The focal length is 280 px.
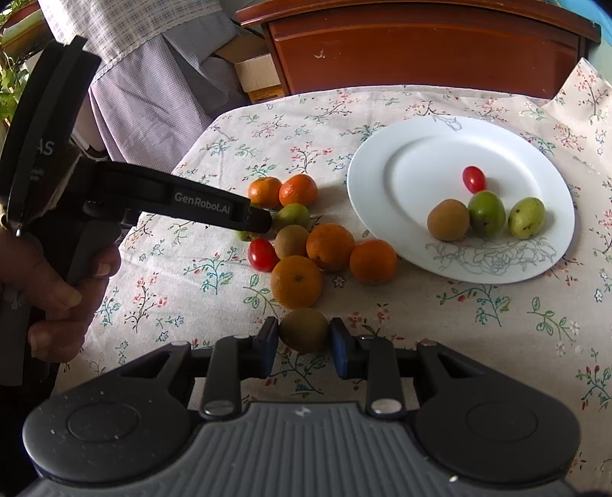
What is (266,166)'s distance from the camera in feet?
0.987

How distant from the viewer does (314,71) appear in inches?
13.32

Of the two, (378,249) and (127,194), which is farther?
(378,249)

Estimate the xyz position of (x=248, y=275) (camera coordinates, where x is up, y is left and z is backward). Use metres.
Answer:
(-0.014, 0.041, -0.215)

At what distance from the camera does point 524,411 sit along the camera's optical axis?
0.144 ft

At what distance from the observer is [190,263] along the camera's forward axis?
0.240m

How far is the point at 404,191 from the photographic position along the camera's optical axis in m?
0.220

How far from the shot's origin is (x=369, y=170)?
9.21 inches

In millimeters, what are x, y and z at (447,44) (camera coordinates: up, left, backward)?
(263, -180, -244)

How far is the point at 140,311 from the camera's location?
222mm

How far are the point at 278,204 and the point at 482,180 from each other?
175 mm

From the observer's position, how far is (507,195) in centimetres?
18.9

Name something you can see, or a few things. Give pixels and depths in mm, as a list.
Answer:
- cherry tomato [262, 255]: 206 mm
- brown kiwi-like fruit [305, 330]: 133 mm
- flowered tablecloth [477, 325]: 146 mm
- white plate [382, 152]: 246 mm

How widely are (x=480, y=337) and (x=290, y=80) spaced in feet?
1.307

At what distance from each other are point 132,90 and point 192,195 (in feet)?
1.759

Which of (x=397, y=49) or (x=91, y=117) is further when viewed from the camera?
(x=91, y=117)

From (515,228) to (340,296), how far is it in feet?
0.436

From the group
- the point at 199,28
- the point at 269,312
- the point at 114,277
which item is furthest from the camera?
the point at 199,28
